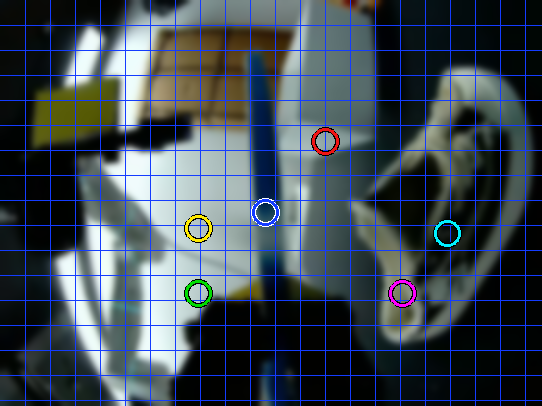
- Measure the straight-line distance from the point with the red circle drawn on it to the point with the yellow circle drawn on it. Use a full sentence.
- Between the point with the red circle drawn on it and the point with the yellow circle drawn on it, the distance is 1.31 m.
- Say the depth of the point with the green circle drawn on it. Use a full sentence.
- Relative to the camera, the point with the green circle drawn on it sits at a depth of 1.59 m.
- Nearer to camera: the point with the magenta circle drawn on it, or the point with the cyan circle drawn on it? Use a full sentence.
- Between the point with the magenta circle drawn on it and the point with the cyan circle drawn on it, the one that comes first in depth is the point with the cyan circle drawn on it.
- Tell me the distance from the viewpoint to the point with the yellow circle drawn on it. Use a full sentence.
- From the lens, the point with the yellow circle drawn on it is about 1.54 m away.
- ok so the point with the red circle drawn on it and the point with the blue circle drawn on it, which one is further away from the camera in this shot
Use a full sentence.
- Measured from the camera, the farther of the point with the red circle drawn on it and the point with the blue circle drawn on it is the point with the red circle drawn on it.
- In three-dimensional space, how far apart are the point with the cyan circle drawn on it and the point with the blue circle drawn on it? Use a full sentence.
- The distance of the point with the cyan circle drawn on it from the point with the blue circle drawn on it is about 0.11 m.
